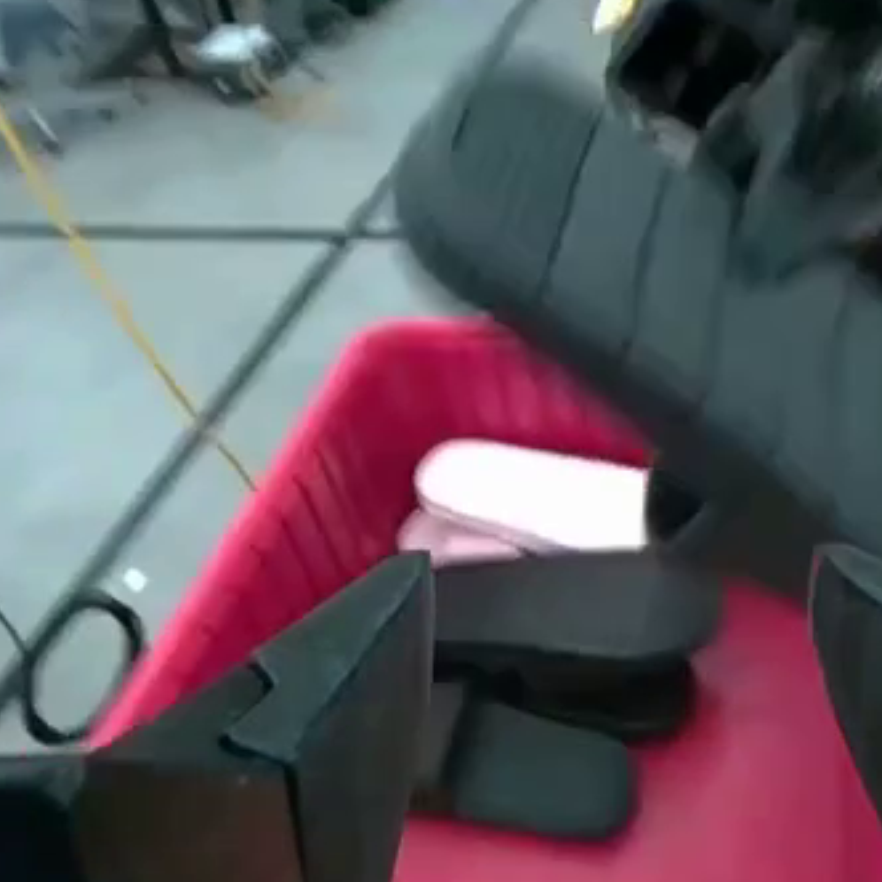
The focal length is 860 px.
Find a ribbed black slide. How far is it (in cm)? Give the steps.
Pixel: (522, 774)
Opposite edges: (517, 831), (539, 719)
Size in the image = √((539 - 517)² + (831 - 719)²) = 114 px
Real size ≈ 7.7 cm
Depth = focal length × real size / size in the image = 860 × 7.7 / 114 = 58.1 cm
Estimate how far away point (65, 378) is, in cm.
264.9
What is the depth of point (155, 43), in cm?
451.5
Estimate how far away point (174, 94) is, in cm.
445.2
